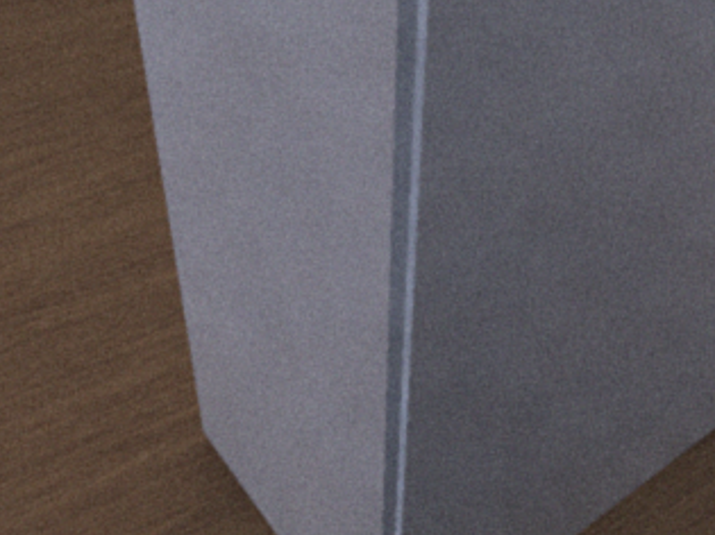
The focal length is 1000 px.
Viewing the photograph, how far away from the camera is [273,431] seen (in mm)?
458

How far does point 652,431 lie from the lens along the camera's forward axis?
1.661ft

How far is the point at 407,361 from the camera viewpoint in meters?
0.323

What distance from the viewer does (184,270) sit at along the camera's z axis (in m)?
0.471

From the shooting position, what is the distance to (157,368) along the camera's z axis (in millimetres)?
606

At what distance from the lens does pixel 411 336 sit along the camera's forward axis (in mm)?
313
